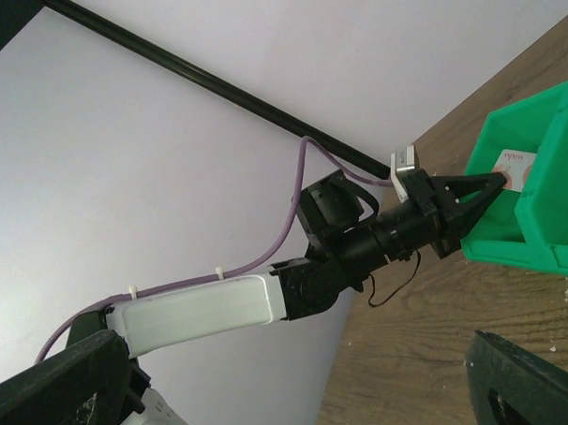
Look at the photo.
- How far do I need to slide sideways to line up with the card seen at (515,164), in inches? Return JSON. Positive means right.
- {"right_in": 10}
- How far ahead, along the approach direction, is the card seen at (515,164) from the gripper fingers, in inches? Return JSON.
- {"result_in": 13}
